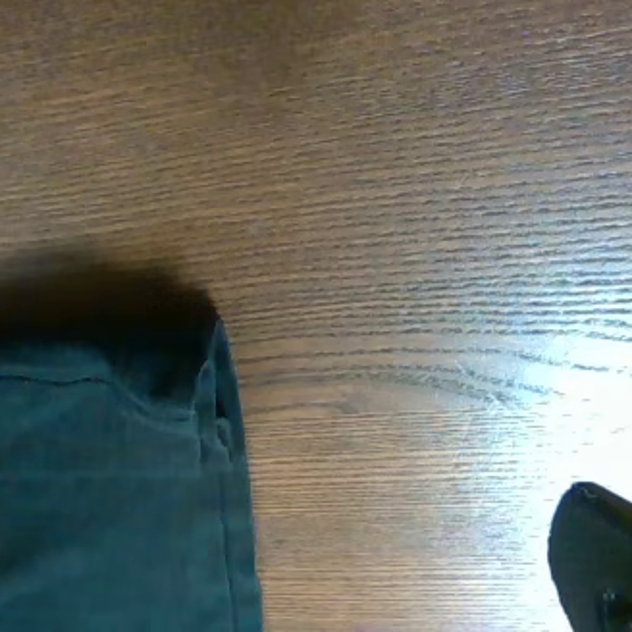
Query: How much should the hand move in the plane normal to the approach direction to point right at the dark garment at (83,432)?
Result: Left 6.0 centimetres, then down 6.0 centimetres.
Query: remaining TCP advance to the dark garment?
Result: 9.5 centimetres.
